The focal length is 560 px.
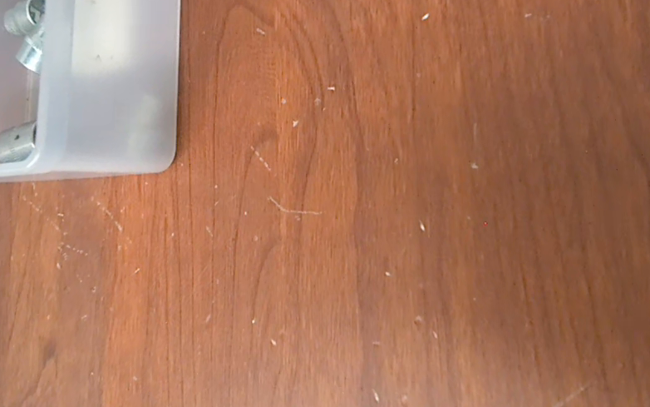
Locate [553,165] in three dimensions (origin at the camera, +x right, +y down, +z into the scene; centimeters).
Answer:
(6.4, -1.1, 16.6)

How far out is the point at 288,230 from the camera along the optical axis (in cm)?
19.7

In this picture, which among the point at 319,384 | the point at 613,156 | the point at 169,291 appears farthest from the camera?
the point at 169,291

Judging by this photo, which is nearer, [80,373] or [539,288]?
[539,288]

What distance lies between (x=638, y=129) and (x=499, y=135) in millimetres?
35

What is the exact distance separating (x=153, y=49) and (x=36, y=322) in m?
0.130

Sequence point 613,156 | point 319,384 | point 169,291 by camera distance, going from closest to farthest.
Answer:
point 613,156
point 319,384
point 169,291

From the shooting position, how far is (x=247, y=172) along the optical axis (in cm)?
20.5

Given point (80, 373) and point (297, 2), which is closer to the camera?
point (297, 2)

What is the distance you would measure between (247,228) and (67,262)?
9.4cm

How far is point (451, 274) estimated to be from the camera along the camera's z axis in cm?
17.6

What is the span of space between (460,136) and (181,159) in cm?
10.7

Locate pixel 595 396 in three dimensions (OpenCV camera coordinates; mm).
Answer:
(70, 46, 161)

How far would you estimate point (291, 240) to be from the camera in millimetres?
197

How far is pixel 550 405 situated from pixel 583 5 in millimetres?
105

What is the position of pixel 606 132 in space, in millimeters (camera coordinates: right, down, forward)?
(77, -19, 161)

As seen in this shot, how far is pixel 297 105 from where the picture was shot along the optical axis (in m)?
0.198

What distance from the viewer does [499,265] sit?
0.561ft

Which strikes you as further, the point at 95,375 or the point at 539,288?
the point at 95,375

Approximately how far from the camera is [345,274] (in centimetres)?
18.9

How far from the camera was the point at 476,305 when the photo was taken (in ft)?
0.568

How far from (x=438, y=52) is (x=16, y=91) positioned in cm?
19.8

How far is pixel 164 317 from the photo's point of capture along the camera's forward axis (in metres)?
0.217
